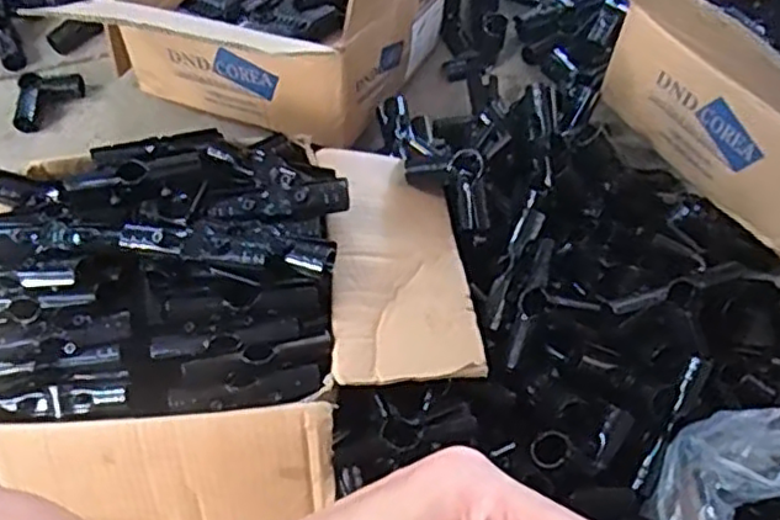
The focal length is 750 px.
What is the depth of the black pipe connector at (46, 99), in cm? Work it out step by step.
Opposite edges: (17, 96), (85, 96)
Physical size: about 8.9 cm
Size in the image = 85 - 17 = 68 px
Distance from the camera = focal length * physical size / size in the image = 750 * 8.9 / 68 = 98.2 cm
